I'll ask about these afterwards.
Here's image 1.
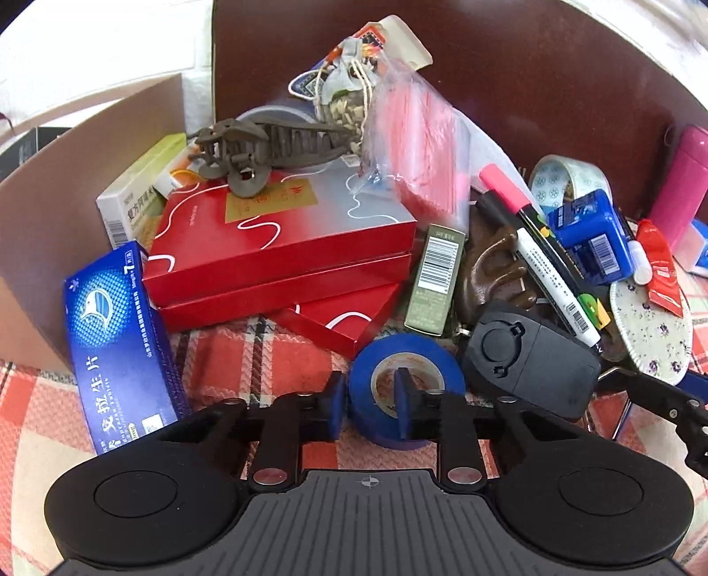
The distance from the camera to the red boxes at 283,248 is 0.15 meters.
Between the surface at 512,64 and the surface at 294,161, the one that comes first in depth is the surface at 294,161.
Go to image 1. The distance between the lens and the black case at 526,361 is 0.15 meters.
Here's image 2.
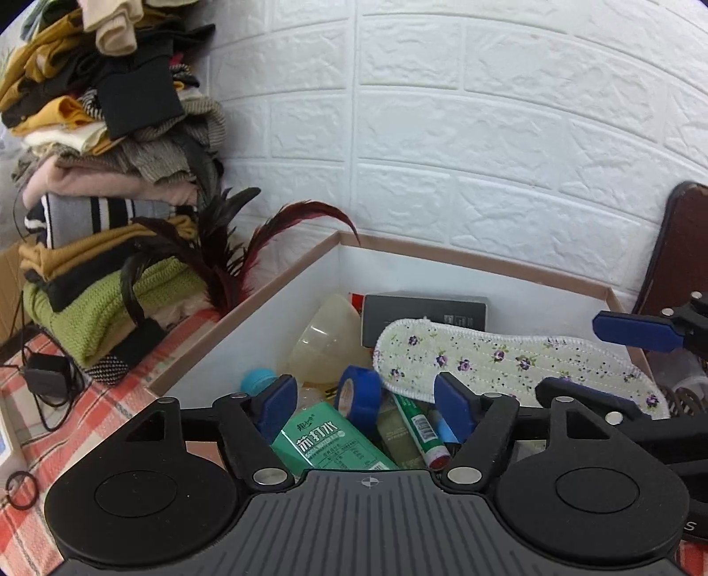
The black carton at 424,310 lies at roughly 0.26 meters from the camera.
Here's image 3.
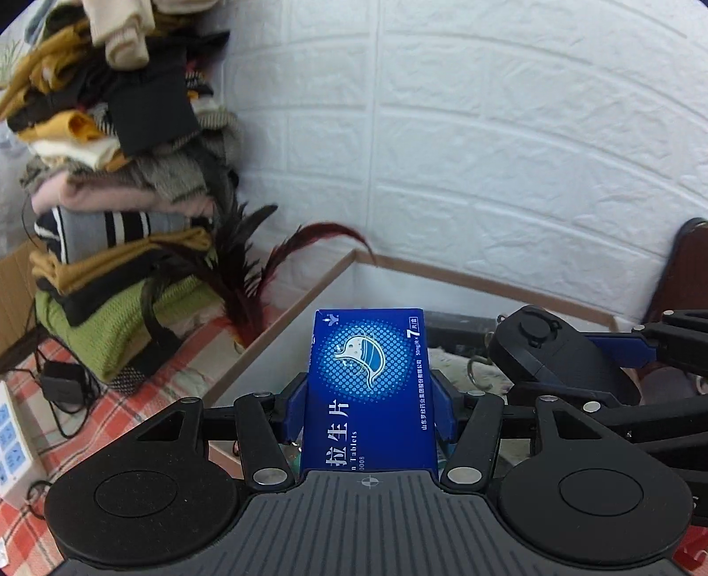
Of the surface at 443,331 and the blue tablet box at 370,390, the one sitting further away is the surface at 443,331.
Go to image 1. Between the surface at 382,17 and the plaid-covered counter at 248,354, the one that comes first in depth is the plaid-covered counter at 248,354.
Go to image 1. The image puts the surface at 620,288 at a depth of 0.19 meters.
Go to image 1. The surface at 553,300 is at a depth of 0.18 meters.
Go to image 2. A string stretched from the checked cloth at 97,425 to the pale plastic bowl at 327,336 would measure 0.27 meters.
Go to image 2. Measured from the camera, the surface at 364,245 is 0.35 meters away.
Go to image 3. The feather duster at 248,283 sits 0.34 meters from the camera.
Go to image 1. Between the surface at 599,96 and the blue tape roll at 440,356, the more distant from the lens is the surface at 599,96.
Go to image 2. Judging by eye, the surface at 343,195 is 0.34 meters from the camera.
